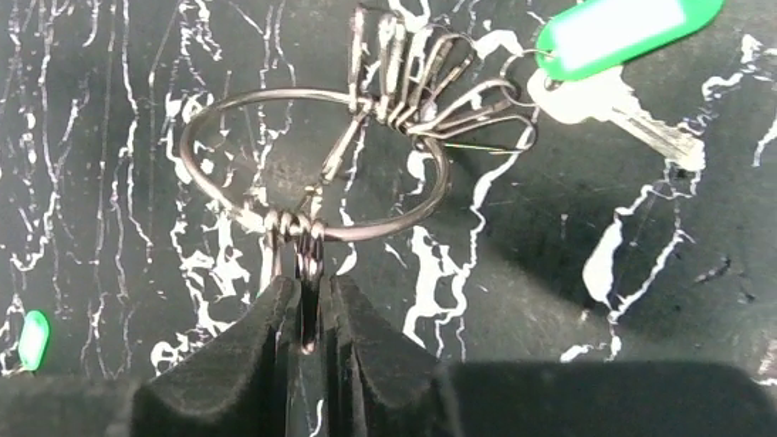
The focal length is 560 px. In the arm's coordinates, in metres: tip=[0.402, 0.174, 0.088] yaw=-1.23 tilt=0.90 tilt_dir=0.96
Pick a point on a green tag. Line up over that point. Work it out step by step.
Green tag: at (652, 9)
Spot straight below the gripper: (410, 229)
Gap right in the picture ≈ 0.072 m
Gap up in the picture ≈ 0.072 m
Picture right, in the arm's axes = (cos(yaw), sin(yaw)) = (cos(-1.23), sin(-1.23)) = (0.334, -0.942)
Picture up, in the arm's axes = (-sin(yaw), cos(yaw)) = (0.942, 0.334)
Move = gap right × picture right + gap up × picture up = 0.072 × (0.334, -0.942) + 0.072 × (0.942, 0.334) = (0.092, -0.044) m
New position = tip + move = (0.402, 0.174) + (0.092, -0.044) = (0.494, 0.130) m
Distance to move = √(0.092² + (-0.044)²) = 0.102 m
Lined up already (within 0.02 m)? 0.102 ≥ 0.02, so no
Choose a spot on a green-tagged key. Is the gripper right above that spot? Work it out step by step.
Green-tagged key: at (36, 328)
Spot straight below the gripper: (410, 229)
Gap right in the picture ≈ -0.268 m
Gap up in the picture ≈ -0.103 m
Picture right, in the arm's axes = (cos(yaw), sin(yaw)) = (cos(-1.23), sin(-1.23)) = (0.334, -0.942)
Picture up, in the arm's axes = (-sin(yaw), cos(yaw)) = (0.942, 0.334)
Move = gap right × picture right + gap up × picture up = -0.268 × (0.334, -0.942) + (-0.103) × (0.942, 0.334) = (-0.187, 0.218) m
New position = tip + move = (0.402, 0.174) + (-0.187, 0.218) = (0.215, 0.392) m
Distance to move = √((-0.187)² + 0.218²) = 0.287 m
Lined up (within 0.02 m)? 0.287 ≥ 0.02, so no
